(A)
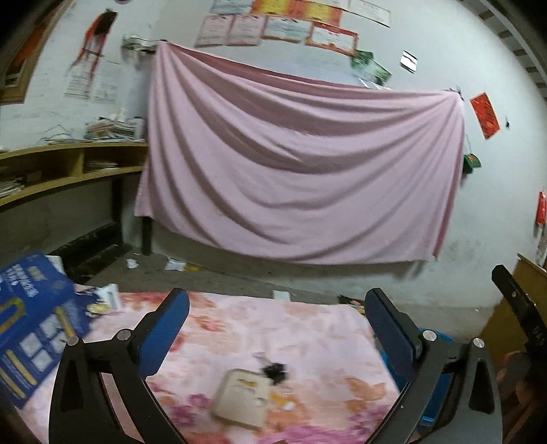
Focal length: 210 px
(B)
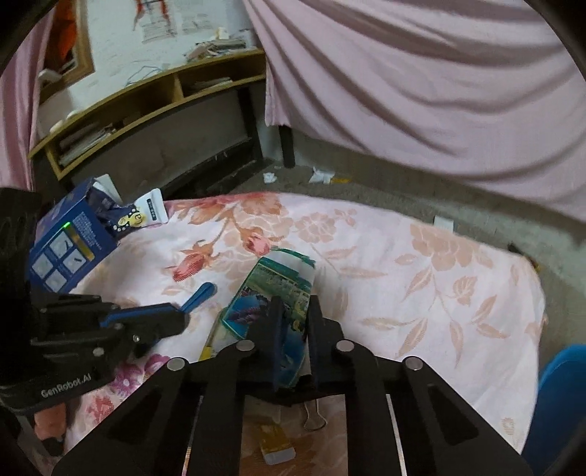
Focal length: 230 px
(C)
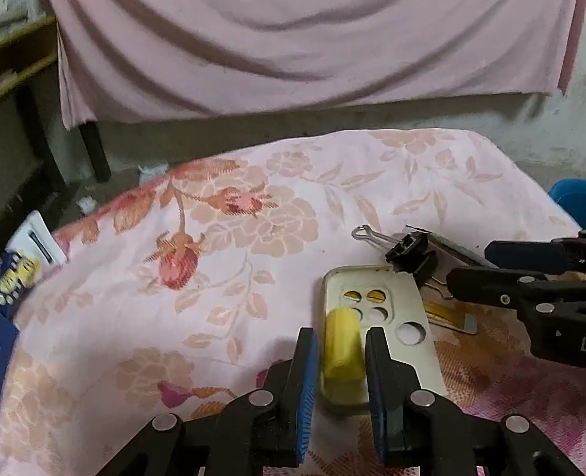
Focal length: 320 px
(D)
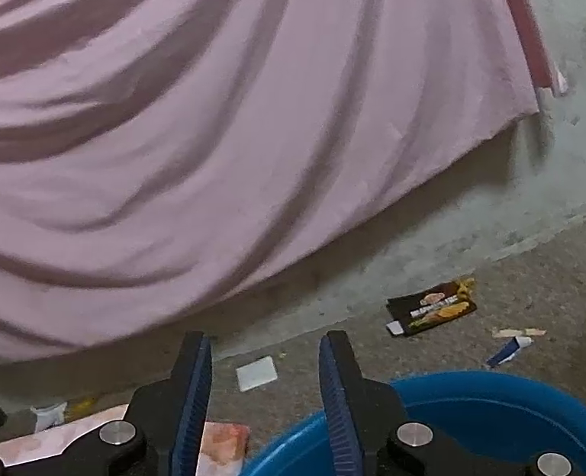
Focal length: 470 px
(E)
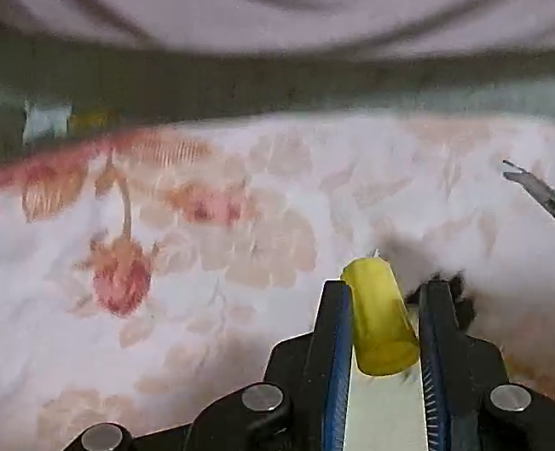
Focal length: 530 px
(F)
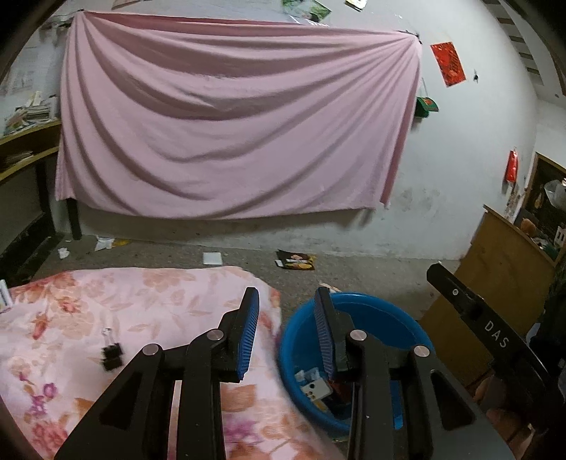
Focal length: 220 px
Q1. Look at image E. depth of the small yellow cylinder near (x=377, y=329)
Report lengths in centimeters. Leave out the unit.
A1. 11.2

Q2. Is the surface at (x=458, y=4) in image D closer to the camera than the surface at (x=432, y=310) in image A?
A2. Yes.

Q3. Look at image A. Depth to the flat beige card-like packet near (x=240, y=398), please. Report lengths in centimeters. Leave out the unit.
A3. 16.4

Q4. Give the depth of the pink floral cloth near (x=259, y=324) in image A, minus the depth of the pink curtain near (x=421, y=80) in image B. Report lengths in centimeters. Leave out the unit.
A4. -23.2

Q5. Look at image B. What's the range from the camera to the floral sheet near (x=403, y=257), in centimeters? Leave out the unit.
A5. 14.9

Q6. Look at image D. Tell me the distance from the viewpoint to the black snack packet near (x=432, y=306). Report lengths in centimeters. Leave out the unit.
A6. 111.0

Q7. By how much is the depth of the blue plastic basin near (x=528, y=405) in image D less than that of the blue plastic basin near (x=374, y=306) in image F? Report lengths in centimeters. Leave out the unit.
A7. 11.9

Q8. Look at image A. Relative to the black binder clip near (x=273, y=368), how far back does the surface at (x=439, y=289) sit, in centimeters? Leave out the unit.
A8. 94.4

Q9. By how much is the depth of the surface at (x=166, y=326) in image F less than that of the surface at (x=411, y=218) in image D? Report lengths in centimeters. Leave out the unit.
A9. 89.2

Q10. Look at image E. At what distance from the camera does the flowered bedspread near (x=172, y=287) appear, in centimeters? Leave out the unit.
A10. 20.5

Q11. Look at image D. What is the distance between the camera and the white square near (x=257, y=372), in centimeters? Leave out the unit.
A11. 111.3

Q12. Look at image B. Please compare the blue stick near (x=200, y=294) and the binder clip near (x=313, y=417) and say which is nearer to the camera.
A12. binder clip

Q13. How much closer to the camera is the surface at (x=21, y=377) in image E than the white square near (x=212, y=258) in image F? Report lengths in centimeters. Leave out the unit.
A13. 91.6

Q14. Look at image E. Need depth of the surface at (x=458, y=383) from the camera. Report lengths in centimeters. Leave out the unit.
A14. 8.0

